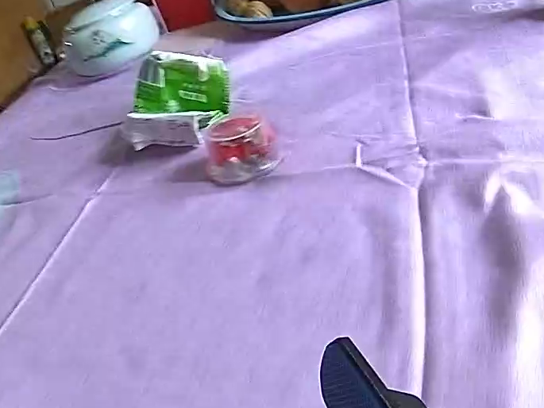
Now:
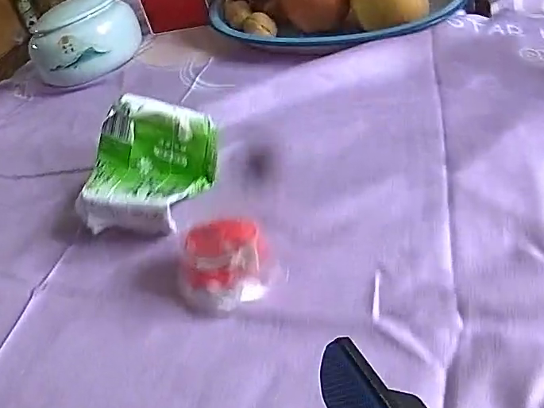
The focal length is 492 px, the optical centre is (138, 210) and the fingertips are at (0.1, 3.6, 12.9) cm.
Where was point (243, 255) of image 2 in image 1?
[254, 134]
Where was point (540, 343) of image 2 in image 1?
[489, 163]
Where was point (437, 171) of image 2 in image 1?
[400, 85]
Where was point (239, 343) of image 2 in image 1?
[258, 196]
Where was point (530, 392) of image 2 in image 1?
[485, 189]
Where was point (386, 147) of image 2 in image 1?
[360, 76]
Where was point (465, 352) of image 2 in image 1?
[430, 176]
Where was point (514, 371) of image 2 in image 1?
[469, 179]
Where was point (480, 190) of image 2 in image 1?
[435, 89]
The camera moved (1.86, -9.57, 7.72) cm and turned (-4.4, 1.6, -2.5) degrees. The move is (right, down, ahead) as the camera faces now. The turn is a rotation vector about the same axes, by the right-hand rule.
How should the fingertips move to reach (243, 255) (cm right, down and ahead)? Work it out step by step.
Match in image 1: (254, 134)
Lens distortion: small
Corrected for the turn = (254, 134) rotated by (4.4, -1.6, 2.5) degrees = (245, 100)
Parallax in y = 100 - 255 = -155 px
Pixels from centre = 100 - 210 = -110 px
Depth = (focal length × move down - pixels from centre × move ahead) / parallax = (492 × (-9.57) - (-110) × 7.72) / (-155) = (-4708.44 - (-849.2)) / (-155) = -3859.24 / (-155) = 24.9 cm
Right of the camera = (x - centre x) × depth / focal length = (243 - 138) × 24.9 / 492 = 5.3 cm
Down from the camera = (y - centre y) × depth / focal length = (255 - 210) × 24.9 / 492 = 2.3 cm
Offset = (right, down, depth) - fingertips = (5.3, 2.3, 24.9) - (0.1, 3.6, 12.9) = (5.2, -1.3, 12.0) cm
Would closing now pinch that exact spot? no
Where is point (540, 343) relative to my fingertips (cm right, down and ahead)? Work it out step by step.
Match in image 1: (489, 163)
Lens distortion: too large to triangulate
Depth ≈ 16.2 cm
Right of the camera ≈ 18.3 cm
Down from the camera ≈ 6.1 cm
Offset = (right, down, depth) - fingertips = (18.3, 6.1, 16.2) - (0.1, 3.6, 12.9) = (18.2, 2.5, 3.3) cm
Would closing now pinch that exact spot? no
